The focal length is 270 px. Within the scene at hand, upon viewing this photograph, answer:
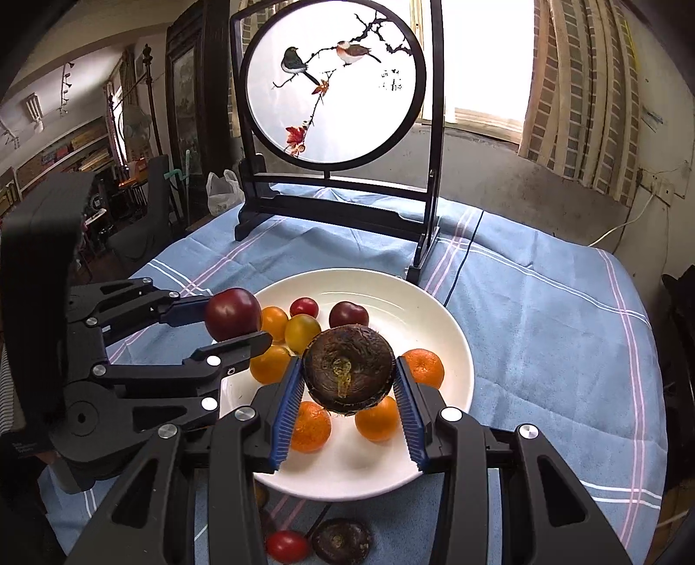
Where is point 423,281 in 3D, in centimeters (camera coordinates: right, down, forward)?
(10.3, -2.0, 36.2)

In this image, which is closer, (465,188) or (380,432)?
(380,432)

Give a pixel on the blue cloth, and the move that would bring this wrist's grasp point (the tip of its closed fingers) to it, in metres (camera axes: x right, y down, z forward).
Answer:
(543, 313), offset (0.269, -0.012, 0.171)

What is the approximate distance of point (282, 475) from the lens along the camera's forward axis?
0.169 m

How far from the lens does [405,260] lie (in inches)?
15.83

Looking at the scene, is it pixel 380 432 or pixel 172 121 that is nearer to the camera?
pixel 380 432

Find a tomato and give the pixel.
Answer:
(287, 546)

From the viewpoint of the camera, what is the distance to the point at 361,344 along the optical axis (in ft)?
0.373

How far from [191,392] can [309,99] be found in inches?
15.71

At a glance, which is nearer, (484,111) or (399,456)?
(399,456)

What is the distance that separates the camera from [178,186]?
1551mm

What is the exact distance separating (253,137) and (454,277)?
440 mm

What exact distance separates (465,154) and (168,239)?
1943 mm

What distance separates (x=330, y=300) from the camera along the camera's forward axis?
0.325m

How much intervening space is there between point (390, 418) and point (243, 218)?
0.445m

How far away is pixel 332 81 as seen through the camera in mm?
288

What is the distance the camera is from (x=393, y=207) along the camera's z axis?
1.696 feet

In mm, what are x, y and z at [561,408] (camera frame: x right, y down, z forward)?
(228, 121, 200)

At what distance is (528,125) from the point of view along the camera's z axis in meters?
0.546
